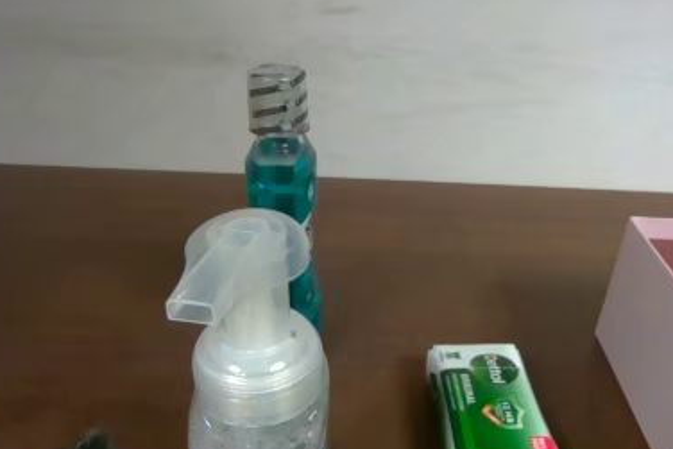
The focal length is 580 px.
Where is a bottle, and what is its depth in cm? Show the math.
Pixel: (258, 406)
Endpoints: (191, 405), (326, 386)
Span in the image = sqrt((326 - 191)^2 + (405 - 386)^2) = 136 px
Actual span ≈ 4.0 cm
Depth = focal length * actual span / span in the image = 580 * 4.0 / 136 = 17.1 cm
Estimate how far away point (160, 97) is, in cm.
58.8
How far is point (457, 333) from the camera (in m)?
0.405
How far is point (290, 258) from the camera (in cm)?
16.9
